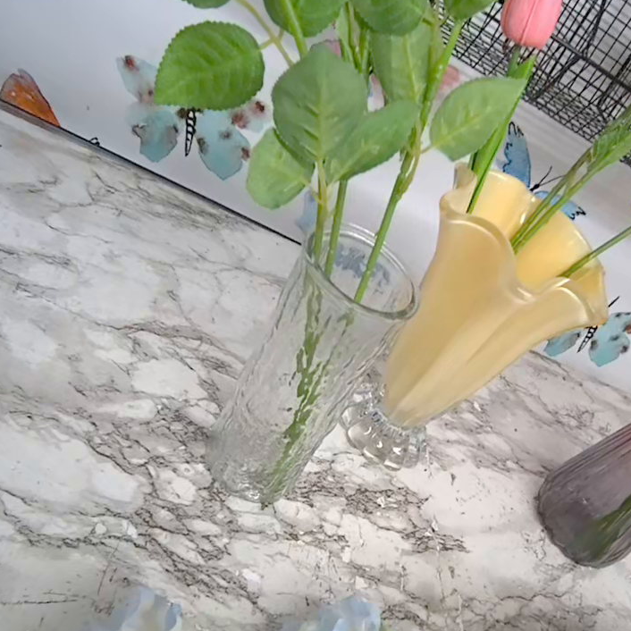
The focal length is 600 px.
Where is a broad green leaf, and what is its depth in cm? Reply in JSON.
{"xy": [214, 63], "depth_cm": 25.9}
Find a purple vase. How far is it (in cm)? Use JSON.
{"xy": [607, 498], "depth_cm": 53.4}
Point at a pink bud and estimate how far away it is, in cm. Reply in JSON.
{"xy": [535, 3], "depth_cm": 37.3}
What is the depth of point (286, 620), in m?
0.414
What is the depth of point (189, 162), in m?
0.647
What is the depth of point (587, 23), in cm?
57.2
